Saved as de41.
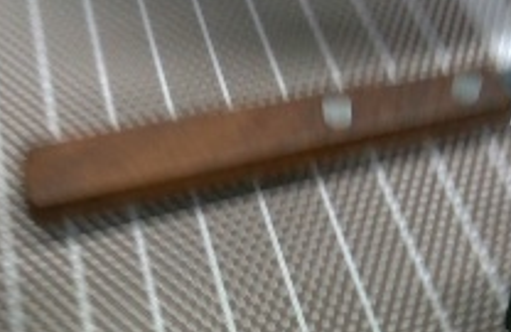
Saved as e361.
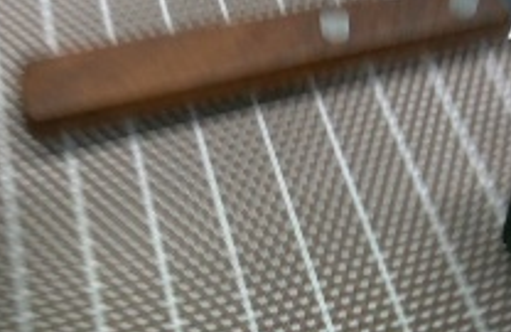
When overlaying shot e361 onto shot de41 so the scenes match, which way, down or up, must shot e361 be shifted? down
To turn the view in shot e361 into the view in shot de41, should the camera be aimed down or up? up
